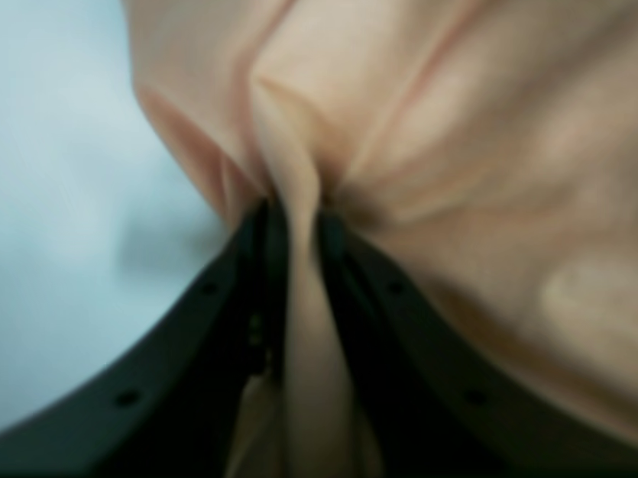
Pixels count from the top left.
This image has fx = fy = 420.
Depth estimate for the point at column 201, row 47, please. Roughly 12.3 centimetres.
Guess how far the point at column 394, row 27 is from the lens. Roughly 11.6 centimetres.
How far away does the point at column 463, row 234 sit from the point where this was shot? Roughly 11.9 centimetres.
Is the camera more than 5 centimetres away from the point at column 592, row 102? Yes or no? Yes.
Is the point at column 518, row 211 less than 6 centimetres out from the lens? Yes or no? No.
